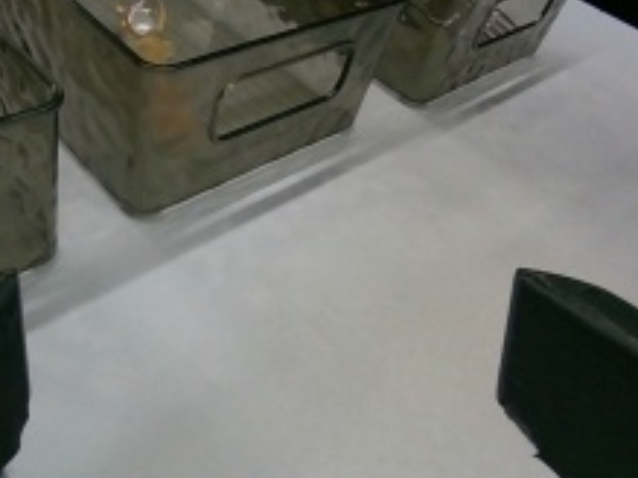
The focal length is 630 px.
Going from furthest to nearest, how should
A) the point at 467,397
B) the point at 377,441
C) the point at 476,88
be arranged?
1. the point at 476,88
2. the point at 467,397
3. the point at 377,441

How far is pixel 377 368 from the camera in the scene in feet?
0.825

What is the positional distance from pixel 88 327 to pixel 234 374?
0.057 m

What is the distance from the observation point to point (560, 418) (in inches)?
3.63

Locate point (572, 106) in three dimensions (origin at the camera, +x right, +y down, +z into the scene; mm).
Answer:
(161, -86, 445)

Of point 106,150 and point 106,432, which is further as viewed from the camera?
point 106,150

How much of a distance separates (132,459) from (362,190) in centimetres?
17.9

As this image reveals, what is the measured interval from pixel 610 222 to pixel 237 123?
204 millimetres

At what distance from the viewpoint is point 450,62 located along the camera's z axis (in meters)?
0.379

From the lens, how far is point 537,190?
36.6cm

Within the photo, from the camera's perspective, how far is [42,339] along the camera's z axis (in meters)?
0.216

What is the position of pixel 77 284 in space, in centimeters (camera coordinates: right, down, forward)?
(-9.5, 1.8, 23.7)

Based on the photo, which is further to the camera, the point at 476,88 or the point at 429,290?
the point at 476,88

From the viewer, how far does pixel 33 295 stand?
0.227 metres

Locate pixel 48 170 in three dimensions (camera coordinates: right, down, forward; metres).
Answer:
(-0.093, -0.024, 0.206)

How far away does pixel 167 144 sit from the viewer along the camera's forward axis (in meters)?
0.245

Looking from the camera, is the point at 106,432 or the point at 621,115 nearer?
the point at 106,432

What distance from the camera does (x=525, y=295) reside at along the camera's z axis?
3.84 inches

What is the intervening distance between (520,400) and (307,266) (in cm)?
18.2

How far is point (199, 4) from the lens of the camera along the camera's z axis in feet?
1.343

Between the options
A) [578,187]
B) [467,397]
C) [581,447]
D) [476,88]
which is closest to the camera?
[581,447]

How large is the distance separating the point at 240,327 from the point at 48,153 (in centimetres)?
9.8

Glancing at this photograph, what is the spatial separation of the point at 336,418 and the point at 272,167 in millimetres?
135
